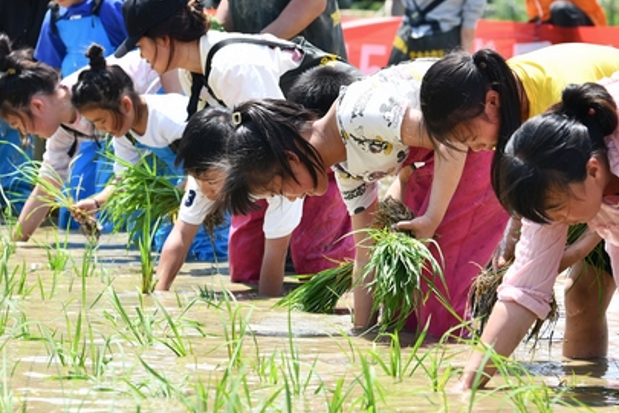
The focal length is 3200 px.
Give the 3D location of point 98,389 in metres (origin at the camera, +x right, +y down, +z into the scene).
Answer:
(-0.49, 0.43, 7.45)

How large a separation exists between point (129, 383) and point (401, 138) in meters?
1.78

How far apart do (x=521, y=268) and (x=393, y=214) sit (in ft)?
6.02

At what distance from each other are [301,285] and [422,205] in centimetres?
101

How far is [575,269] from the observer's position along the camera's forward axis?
8.99 m

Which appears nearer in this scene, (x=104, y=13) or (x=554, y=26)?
(x=104, y=13)

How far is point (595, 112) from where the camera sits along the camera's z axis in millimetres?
7485

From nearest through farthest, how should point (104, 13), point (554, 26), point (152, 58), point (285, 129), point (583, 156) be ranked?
point (583, 156) < point (285, 129) < point (152, 58) < point (104, 13) < point (554, 26)

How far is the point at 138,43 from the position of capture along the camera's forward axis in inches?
437

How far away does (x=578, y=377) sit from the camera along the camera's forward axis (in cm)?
860

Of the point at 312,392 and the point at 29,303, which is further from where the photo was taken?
the point at 29,303

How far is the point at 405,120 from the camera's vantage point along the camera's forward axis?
889cm

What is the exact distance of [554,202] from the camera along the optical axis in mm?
7293

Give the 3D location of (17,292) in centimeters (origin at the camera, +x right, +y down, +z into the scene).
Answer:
(-94, 28, 1030)

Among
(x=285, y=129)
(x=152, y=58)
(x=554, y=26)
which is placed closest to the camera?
(x=285, y=129)

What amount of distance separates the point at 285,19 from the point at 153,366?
4.11 meters

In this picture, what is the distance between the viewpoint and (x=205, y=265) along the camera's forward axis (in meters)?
12.7

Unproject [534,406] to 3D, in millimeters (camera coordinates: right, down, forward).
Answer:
(529, 470, 7537)

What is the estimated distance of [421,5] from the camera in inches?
681

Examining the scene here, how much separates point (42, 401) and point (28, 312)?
2467 mm

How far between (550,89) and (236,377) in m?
1.36

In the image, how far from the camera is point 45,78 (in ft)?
41.6
